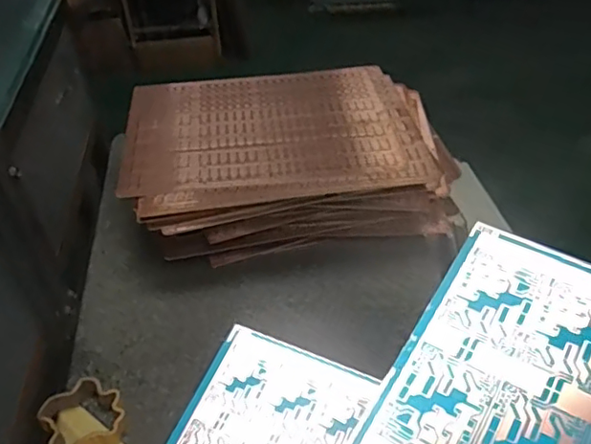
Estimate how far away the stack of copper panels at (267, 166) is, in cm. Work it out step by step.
Opposite edges: (116, 195), (458, 166)
True span ≈ 45.1 cm
Span in pixels = sqrt((458 - 116)^2 + (195 - 166)^2) = 343 px
Focal length ≈ 580 px
Distance = focal length * true span / span in pixels = 580 * 45.1 / 343 = 76.3 cm
